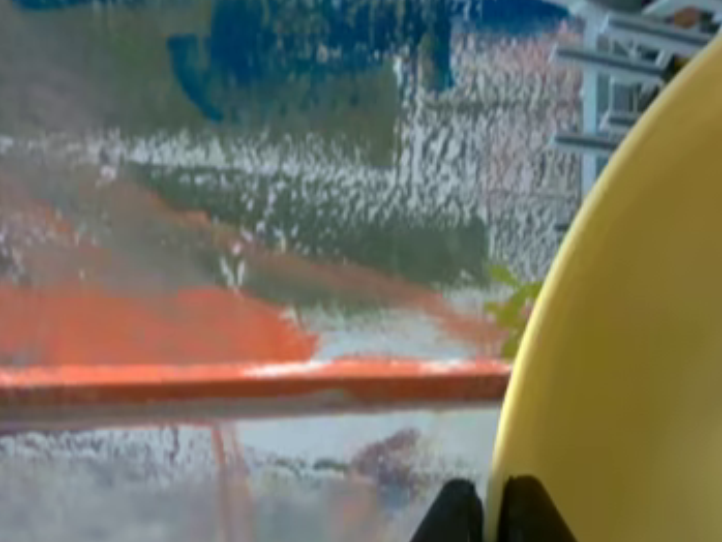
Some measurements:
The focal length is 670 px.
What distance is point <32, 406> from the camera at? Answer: I'd say 439 millimeters.
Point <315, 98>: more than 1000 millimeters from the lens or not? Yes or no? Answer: No.
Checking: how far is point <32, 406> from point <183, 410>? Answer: Estimated: 84 millimeters.
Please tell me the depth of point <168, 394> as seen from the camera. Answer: I'd say 459 millimeters.
